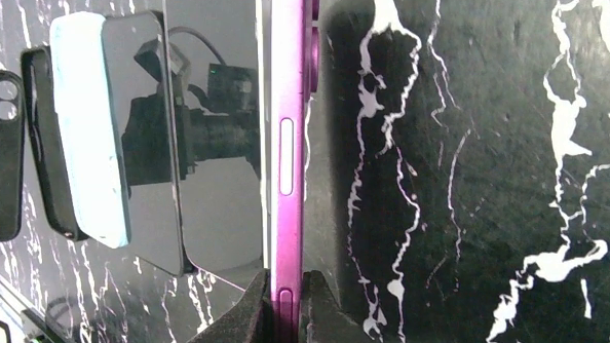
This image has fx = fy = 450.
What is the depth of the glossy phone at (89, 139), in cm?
30.5
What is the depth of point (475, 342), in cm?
15.1
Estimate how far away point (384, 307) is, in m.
0.17
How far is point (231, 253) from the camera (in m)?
0.23
